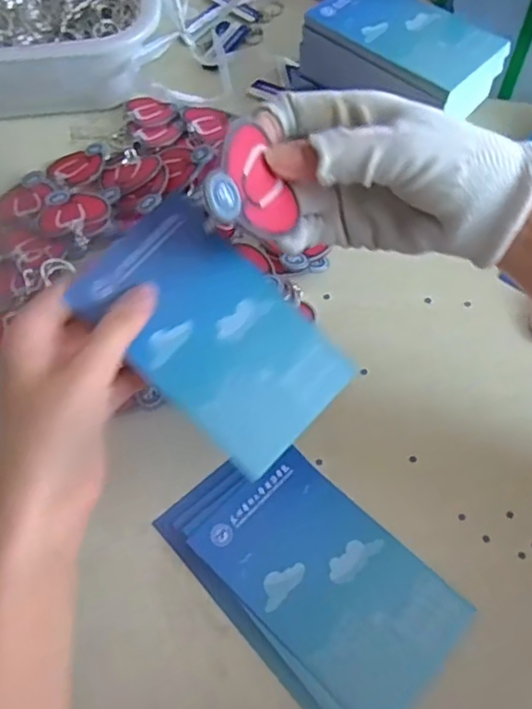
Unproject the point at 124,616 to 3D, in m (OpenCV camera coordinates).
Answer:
(-0.073, 0.135, 0.325)

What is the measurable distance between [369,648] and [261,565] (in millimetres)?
67

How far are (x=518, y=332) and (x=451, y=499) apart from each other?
121mm

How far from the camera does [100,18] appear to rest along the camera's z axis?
0.514 m

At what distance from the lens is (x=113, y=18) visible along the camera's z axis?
1.706ft

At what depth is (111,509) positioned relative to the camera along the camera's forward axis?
351 mm

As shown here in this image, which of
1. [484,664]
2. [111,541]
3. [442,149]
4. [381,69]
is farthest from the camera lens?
[381,69]

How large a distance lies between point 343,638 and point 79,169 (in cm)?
39.0

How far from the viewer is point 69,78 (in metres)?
0.488

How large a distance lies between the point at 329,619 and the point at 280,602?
26mm

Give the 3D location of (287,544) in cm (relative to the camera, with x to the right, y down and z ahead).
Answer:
(1.1, 10.3, 34.0)

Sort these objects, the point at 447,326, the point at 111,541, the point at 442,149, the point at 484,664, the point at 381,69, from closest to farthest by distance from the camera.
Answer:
the point at 442,149 → the point at 484,664 → the point at 111,541 → the point at 447,326 → the point at 381,69

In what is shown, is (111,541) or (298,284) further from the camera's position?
(298,284)

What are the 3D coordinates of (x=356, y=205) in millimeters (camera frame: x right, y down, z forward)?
(45, -74, 309)

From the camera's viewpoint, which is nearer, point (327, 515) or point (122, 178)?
point (327, 515)

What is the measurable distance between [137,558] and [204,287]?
0.151 metres

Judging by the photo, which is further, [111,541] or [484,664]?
[111,541]

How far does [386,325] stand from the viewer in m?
0.422

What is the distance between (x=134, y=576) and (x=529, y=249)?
26.0 cm

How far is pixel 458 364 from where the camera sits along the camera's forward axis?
402 mm

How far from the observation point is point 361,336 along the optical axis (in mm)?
416

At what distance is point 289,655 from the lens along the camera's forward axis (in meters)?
0.312

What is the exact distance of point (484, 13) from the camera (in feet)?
1.617
